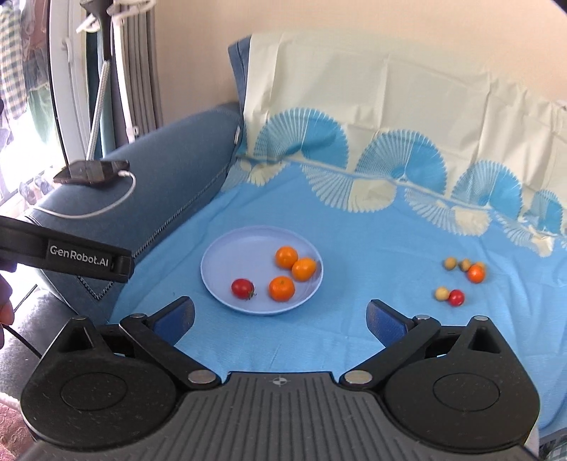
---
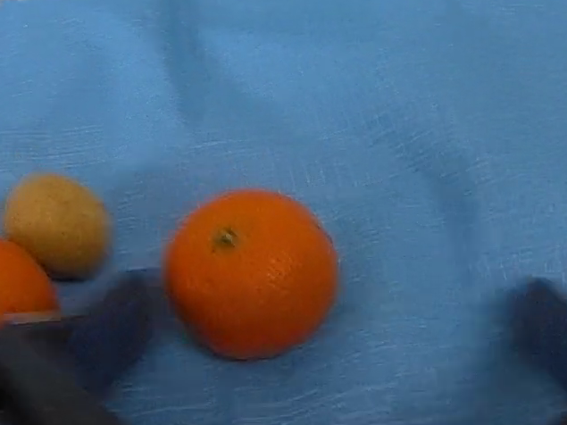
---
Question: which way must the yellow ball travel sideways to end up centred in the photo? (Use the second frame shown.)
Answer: right

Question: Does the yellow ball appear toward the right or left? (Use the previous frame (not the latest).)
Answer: right

